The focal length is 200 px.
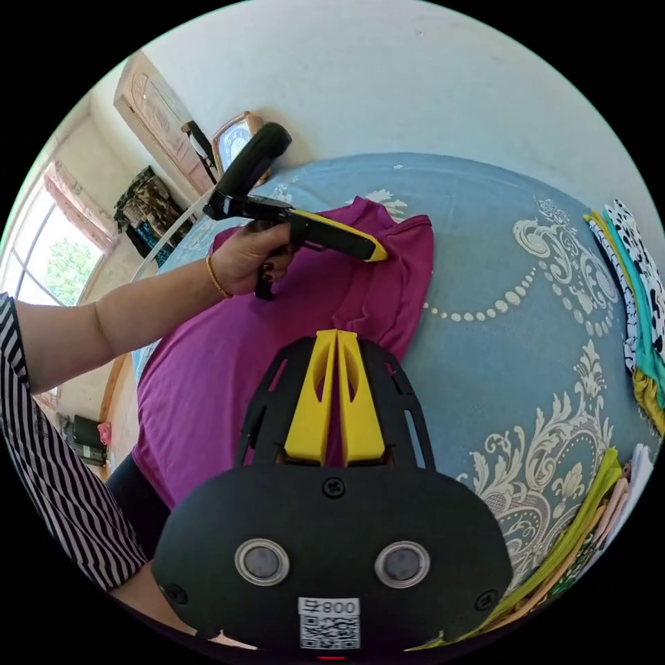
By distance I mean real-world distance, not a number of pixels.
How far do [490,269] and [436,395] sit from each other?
0.186 meters

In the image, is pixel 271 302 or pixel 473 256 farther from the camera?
pixel 271 302

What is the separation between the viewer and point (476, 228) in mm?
230

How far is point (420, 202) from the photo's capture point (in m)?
0.294

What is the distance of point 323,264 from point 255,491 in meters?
0.297

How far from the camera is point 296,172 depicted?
597mm

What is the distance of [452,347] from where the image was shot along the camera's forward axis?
0.182 meters

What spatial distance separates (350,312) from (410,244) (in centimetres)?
13.0

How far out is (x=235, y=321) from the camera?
31.3 centimetres

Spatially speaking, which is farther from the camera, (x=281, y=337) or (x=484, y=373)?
(x=281, y=337)

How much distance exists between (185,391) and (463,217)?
583 millimetres

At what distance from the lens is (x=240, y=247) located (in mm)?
204

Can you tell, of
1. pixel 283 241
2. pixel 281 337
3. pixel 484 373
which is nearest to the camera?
pixel 484 373

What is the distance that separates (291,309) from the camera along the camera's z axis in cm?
27.8

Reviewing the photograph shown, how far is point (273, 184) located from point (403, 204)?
0.596 meters

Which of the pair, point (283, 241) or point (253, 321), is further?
point (253, 321)

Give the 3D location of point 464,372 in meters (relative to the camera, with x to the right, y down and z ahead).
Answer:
(0.135, 0.034, 0.167)

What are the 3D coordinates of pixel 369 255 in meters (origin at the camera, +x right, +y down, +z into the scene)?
(0.047, -0.099, 0.218)

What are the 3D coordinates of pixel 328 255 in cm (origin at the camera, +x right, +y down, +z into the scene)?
(-0.2, -13.3, 29.7)

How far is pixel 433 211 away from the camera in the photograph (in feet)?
0.900

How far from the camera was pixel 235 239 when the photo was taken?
0.207m

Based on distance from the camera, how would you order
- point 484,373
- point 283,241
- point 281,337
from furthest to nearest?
point 281,337, point 283,241, point 484,373

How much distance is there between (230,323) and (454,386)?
1.116ft
